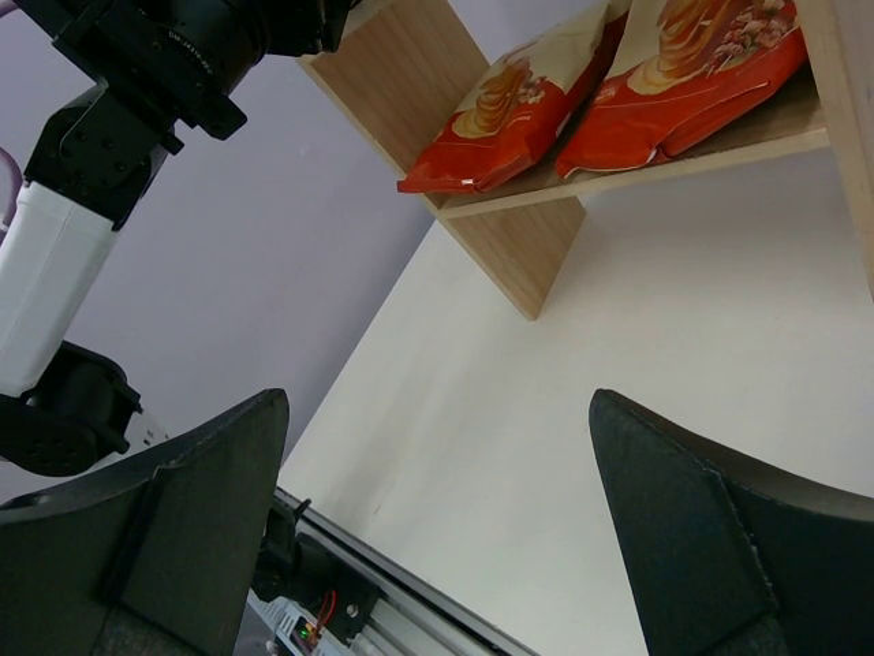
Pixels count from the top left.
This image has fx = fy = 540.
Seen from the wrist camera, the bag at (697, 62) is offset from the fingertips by 8 inches right.
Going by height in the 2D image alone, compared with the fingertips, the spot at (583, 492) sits lower.
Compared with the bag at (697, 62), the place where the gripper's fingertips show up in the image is lower.
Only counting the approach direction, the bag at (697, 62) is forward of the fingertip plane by 13 inches.
